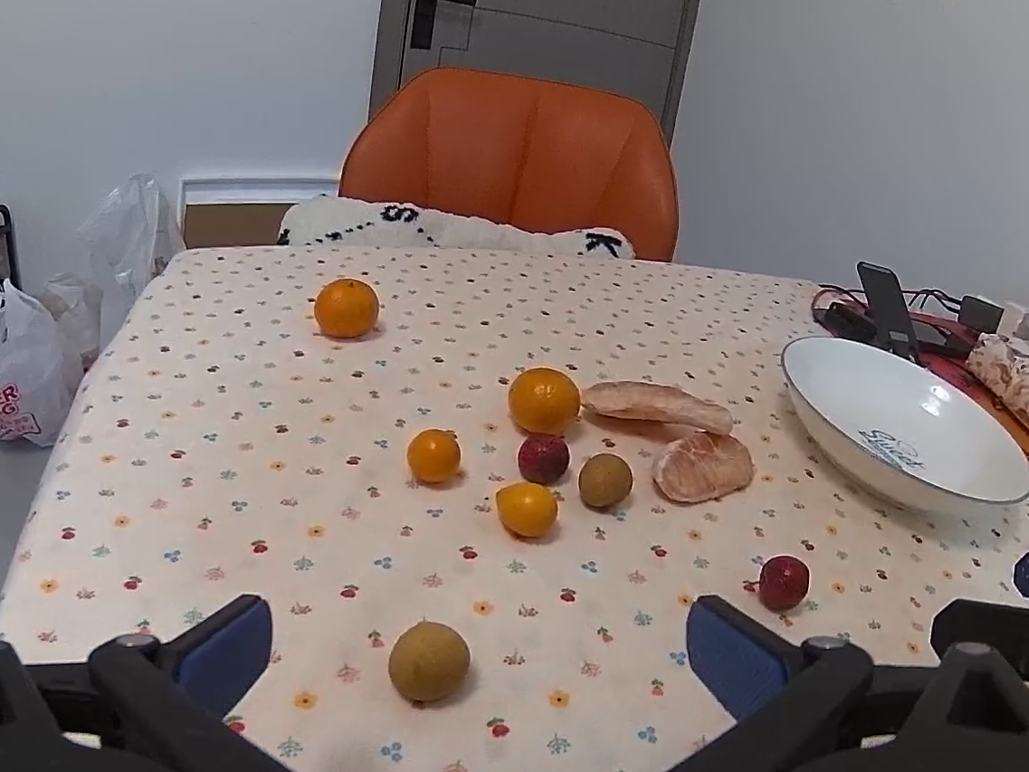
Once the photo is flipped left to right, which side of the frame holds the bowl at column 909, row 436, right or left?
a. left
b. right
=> a
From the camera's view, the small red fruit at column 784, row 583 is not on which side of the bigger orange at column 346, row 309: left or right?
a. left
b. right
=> a
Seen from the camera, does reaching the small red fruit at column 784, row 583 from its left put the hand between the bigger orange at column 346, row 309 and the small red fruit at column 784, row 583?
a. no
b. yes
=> b
